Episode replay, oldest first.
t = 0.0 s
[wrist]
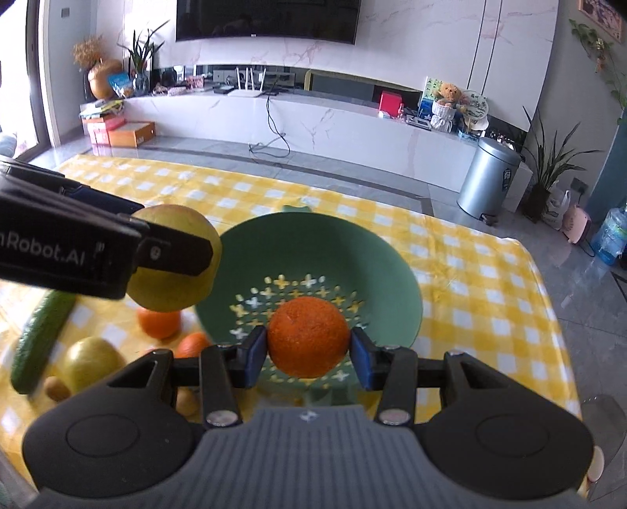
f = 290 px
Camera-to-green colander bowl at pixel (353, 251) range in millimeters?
around 318 mm
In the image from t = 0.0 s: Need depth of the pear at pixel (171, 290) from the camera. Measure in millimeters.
around 138 mm
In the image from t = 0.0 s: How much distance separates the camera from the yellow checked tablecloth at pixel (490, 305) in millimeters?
around 351 mm
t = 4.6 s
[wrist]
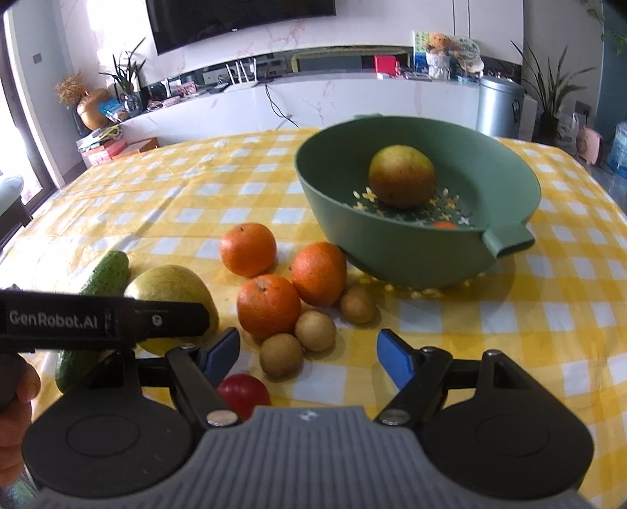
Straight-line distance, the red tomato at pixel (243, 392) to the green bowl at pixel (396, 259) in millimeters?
around 118 mm
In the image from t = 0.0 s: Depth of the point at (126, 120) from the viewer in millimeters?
around 1750 mm
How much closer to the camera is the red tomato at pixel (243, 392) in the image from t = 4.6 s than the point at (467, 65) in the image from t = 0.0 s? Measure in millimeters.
1097 mm
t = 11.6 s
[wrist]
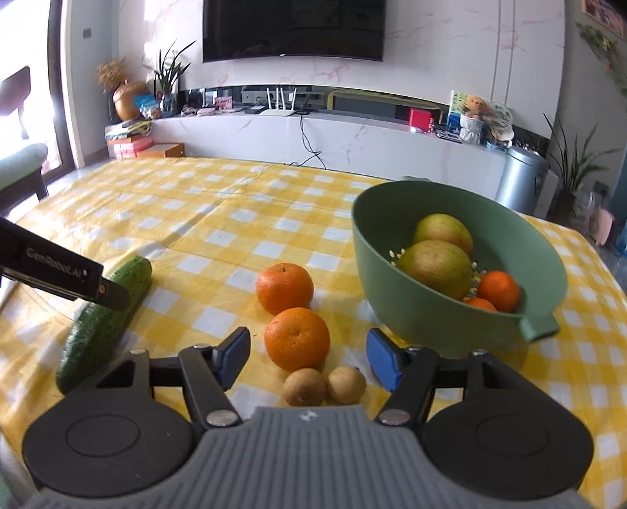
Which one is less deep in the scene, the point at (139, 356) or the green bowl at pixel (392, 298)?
the point at (139, 356)
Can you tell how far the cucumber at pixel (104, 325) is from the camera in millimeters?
around 187 mm
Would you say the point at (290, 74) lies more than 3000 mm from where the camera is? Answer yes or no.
no
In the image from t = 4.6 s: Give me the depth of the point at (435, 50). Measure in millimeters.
around 1237 mm
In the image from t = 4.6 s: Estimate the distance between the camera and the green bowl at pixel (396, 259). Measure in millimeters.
around 172 mm
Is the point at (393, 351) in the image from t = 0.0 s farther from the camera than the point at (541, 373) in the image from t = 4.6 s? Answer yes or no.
no
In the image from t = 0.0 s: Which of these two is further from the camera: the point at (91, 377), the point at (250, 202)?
the point at (250, 202)
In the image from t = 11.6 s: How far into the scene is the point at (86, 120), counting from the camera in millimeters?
around 1875 mm
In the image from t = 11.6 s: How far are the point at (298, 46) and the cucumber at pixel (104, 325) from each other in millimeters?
around 1860 mm
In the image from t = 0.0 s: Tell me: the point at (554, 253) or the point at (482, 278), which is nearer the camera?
the point at (482, 278)
